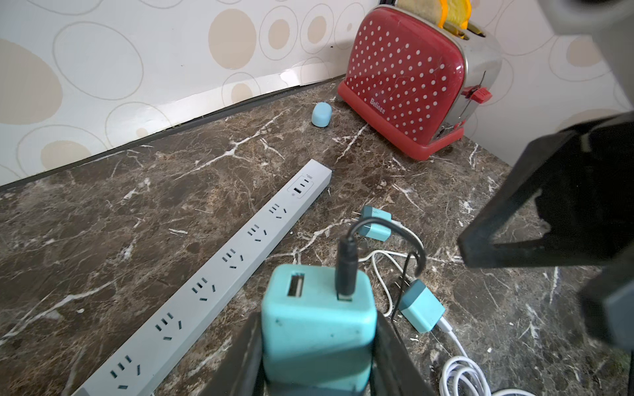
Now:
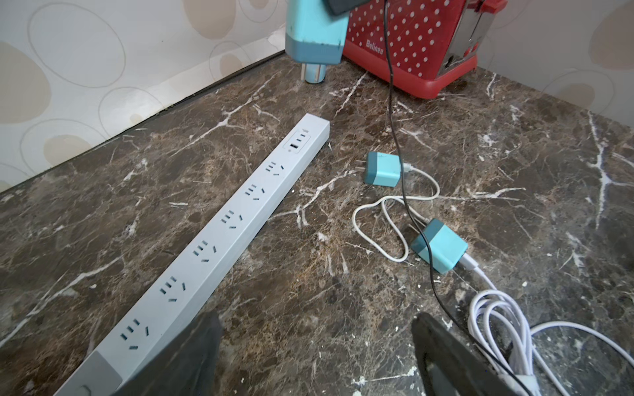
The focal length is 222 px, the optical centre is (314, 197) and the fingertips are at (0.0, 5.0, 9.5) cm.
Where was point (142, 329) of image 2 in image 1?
[133, 367]
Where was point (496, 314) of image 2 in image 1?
[464, 379]
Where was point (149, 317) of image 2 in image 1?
[142, 354]
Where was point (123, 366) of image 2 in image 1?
out of view
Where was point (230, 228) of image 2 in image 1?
[231, 268]
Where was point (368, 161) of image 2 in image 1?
[363, 214]
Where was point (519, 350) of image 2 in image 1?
out of view
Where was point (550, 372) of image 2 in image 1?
out of view
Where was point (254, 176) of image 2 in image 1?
[257, 216]
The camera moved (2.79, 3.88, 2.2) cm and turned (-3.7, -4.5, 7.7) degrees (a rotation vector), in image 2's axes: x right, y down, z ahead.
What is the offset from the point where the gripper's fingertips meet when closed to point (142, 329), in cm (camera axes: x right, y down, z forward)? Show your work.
Match in image 1: (133, 367)
Lens distortion: small
Corrected for the turn = (133, 367) rotated by (3.7, 4.5, -7.7) degrees = (188, 356)
Disparity in x = 188 - 142 = 46 px
Pixels from centre = 188 - 314 = -126 px
Depth = (focal length * move right - pixels from centre * move ahead) / disparity = (222 * 2.79 - (-126) * 2.2) / 46 = (619.38 - (-277.2)) / 46 = 896.58 / 46 = 19.5 cm
Right of the camera ~ -15.2 cm
Down from the camera ~ 10.9 cm
From the fingertips = (right, down, depth) - fingertips = (-15.2, 10.9, 19.5) - (0.0, 5.0, 9.5) = (-15.2, 5.9, 10.0) cm
Is that point where the fingertips would close? no
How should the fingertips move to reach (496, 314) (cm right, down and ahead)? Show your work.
Match in image 1: (464, 379)
Lens distortion: small, but non-square pixels can throw off triangulation
Estimated depth ~ 21.5 cm
Right of the camera ~ 17.7 cm
Down from the camera ~ 10.6 cm
From the fingertips = (right, down, depth) - fingertips = (17.7, 10.6, 21.5) - (0.0, 5.0, 9.5) = (17.7, 5.6, 12.0) cm
Is that point where the fingertips would close? no
